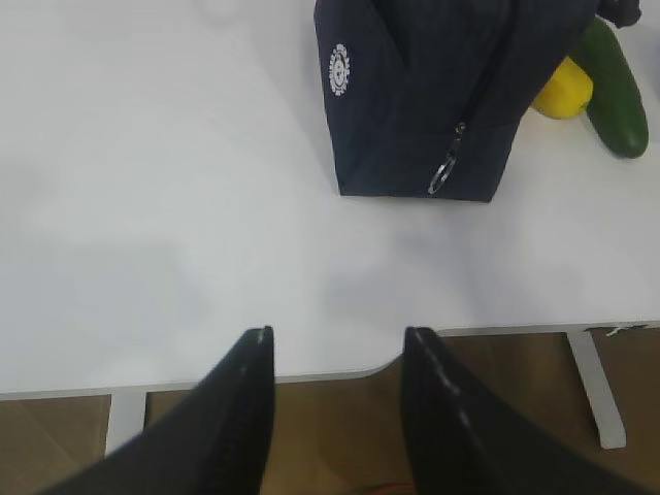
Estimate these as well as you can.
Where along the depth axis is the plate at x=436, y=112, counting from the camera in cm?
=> I'd need a view that shows the plate, and this one doesn't.
Report the depth value at the bag at x=413, y=93. Use cm.
=> I'd estimate 30.8 cm.
